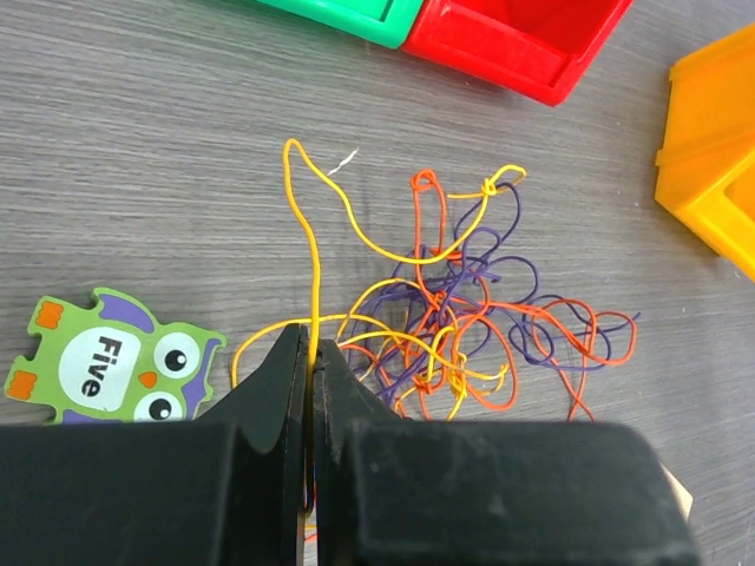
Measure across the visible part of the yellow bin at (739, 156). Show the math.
Actual size ≈ 17.8 cm
Opposite edges: (737, 32), (737, 264)
Apparent size = 264 - 32 = 232 px
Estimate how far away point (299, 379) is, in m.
0.105
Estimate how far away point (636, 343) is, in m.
0.358
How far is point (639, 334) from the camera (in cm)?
36.2
